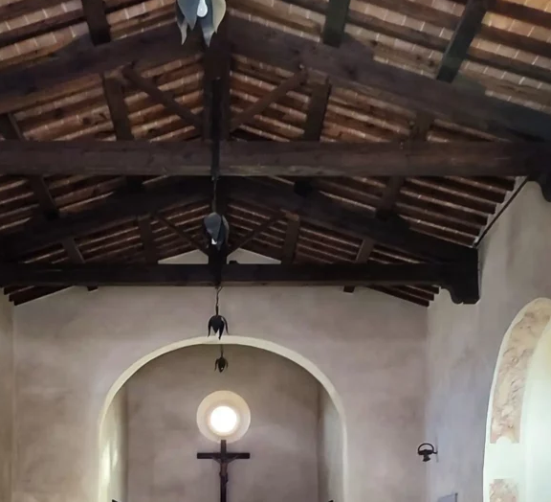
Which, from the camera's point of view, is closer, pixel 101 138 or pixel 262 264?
pixel 101 138

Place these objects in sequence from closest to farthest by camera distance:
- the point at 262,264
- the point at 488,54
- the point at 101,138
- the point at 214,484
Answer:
the point at 488,54 < the point at 101,138 < the point at 262,264 < the point at 214,484

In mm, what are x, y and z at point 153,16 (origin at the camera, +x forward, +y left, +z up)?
(8859, 899, 1719)

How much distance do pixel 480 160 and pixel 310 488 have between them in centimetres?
1182

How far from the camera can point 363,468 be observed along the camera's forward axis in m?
14.6

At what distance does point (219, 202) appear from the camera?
42.6ft

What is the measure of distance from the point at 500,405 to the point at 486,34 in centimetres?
449

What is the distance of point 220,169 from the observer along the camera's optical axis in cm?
909

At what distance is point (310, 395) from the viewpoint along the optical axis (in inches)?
788

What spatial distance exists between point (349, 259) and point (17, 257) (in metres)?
3.96

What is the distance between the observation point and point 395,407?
1478 cm

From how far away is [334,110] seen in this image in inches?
407

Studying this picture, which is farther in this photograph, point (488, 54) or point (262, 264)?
point (262, 264)

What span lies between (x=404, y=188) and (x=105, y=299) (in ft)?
15.9

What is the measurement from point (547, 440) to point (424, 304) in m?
3.70

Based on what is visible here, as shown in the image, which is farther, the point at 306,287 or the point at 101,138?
the point at 306,287

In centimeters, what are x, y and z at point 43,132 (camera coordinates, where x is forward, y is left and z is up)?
(1036, 201, 103)

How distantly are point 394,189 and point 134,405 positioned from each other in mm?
9677

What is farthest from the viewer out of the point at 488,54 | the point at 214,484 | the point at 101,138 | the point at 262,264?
the point at 214,484

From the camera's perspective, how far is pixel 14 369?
14.6 metres

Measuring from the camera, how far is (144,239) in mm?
13736

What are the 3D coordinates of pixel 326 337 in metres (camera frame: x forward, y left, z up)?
(14.87, -0.64, -1.08)

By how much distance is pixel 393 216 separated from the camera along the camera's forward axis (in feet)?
40.5
